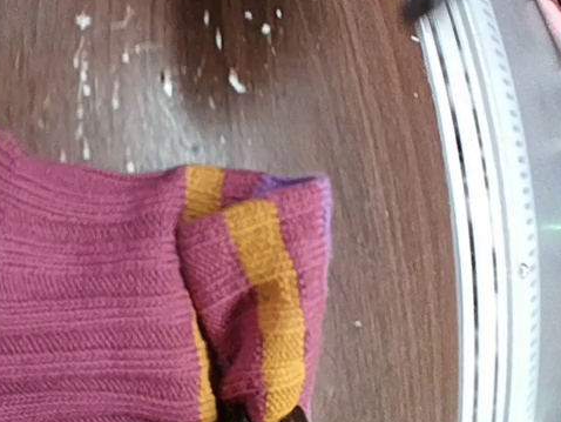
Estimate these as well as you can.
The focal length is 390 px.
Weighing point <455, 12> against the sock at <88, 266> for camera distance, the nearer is the sock at <88, 266>.
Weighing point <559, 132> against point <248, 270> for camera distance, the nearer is point <248, 270>.
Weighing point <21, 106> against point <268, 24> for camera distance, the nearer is point <21, 106>.
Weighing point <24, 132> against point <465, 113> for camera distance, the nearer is point <24, 132>.
